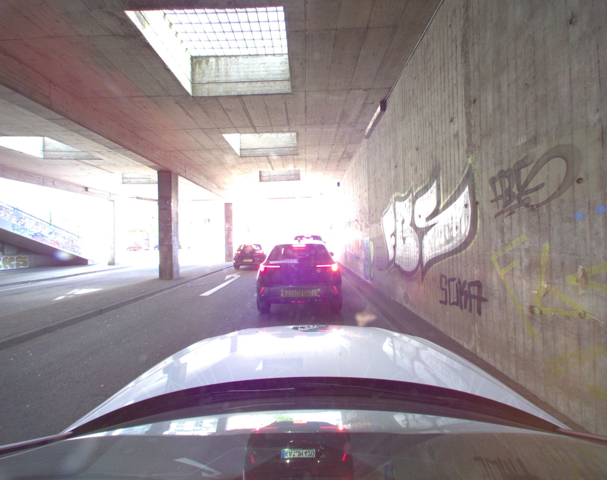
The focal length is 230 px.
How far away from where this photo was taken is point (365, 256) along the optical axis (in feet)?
26.4

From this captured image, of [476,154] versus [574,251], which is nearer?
[574,251]

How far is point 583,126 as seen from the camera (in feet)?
5.46

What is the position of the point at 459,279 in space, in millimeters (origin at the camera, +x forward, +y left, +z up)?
(3040, -2026, -543)

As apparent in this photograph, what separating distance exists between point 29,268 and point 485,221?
21.8 metres

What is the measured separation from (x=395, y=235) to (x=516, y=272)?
3.01 m

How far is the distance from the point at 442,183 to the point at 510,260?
1.48 metres

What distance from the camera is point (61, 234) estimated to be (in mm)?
13868

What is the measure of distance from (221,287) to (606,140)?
7.87 meters

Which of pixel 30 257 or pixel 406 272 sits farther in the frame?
pixel 30 257

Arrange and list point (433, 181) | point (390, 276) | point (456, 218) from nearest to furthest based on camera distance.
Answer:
point (456, 218) → point (433, 181) → point (390, 276)

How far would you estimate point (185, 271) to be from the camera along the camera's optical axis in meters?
11.0

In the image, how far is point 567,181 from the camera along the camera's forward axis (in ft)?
5.86

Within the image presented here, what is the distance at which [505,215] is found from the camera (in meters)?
2.34

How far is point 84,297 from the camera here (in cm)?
591

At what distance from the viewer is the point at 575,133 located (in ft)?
5.71

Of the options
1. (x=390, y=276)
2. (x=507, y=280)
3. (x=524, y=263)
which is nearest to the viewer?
(x=524, y=263)

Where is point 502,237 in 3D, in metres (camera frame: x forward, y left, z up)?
(2.38, -2.04, 0.01)

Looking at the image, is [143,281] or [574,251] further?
[143,281]

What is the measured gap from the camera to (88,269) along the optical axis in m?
13.6

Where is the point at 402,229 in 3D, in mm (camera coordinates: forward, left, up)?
(4822, -2015, 201)

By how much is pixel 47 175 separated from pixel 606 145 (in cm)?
1774

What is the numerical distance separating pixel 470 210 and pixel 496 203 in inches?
14.6
